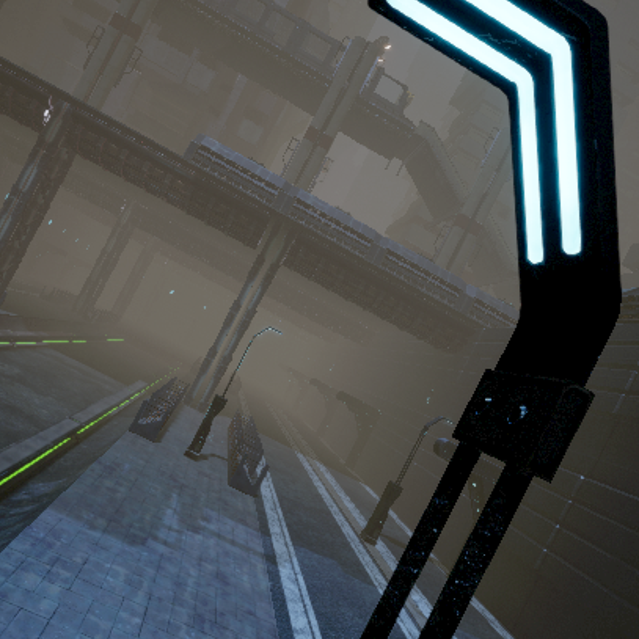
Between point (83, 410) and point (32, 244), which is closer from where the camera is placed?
point (83, 410)

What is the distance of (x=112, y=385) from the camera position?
28785mm

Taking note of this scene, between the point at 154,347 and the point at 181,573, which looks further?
the point at 154,347

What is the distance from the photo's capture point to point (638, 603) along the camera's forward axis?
1366cm

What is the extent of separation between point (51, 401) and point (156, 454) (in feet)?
22.2

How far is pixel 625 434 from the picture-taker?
17.4m

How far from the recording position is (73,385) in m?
24.1

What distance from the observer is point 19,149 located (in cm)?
4556

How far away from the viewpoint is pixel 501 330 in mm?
28133

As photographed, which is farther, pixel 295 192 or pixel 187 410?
pixel 295 192

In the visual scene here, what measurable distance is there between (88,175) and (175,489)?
4107 cm

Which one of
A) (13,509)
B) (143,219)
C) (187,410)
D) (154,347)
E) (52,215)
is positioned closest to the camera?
(13,509)

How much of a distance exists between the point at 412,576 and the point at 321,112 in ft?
140

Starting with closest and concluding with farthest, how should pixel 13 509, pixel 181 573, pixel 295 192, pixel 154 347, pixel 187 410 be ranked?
pixel 181 573 < pixel 13 509 < pixel 187 410 < pixel 295 192 < pixel 154 347

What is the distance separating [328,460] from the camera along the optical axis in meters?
35.9

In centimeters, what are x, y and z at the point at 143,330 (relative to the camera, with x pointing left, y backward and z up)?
(2544, -7047, -174)

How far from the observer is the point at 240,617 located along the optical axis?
29.3 feet

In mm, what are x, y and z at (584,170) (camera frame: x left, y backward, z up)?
(-653, -1340, 364)

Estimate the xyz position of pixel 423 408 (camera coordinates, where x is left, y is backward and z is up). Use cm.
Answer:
(-651, -3242, -584)

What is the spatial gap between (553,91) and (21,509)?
12179 mm

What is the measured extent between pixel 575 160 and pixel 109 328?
55.8 meters

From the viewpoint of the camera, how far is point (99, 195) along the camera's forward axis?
152ft

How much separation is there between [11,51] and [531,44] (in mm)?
76944
